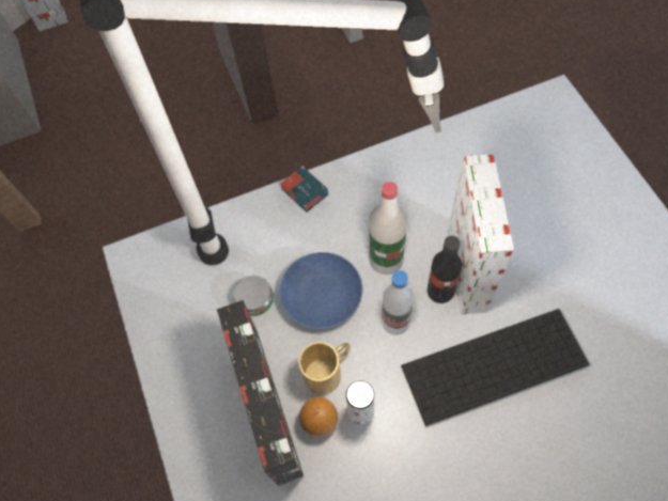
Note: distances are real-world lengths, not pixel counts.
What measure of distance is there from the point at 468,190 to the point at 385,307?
10.91 inches

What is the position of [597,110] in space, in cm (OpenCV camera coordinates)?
(109.0, -57.8, 271.6)

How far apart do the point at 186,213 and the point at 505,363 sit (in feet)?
2.321

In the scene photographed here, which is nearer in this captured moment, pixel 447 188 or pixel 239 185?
pixel 447 188

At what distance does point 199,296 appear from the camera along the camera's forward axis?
1.460m

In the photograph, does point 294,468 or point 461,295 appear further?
point 461,295

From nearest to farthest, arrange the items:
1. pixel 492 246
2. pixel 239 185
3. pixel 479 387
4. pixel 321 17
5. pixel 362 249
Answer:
pixel 321 17
pixel 492 246
pixel 479 387
pixel 362 249
pixel 239 185

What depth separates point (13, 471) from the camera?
7.181 ft

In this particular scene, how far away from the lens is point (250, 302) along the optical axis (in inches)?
55.46

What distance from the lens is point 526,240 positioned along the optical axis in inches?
58.26

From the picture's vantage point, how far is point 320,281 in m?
1.457

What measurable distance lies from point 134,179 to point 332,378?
1.699 metres

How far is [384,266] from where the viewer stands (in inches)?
55.98

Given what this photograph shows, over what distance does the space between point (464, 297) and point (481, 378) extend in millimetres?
166

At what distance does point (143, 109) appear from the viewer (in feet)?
3.338

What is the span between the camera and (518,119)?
5.345ft

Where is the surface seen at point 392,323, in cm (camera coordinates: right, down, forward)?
(11.9, 14.6, 133.5)
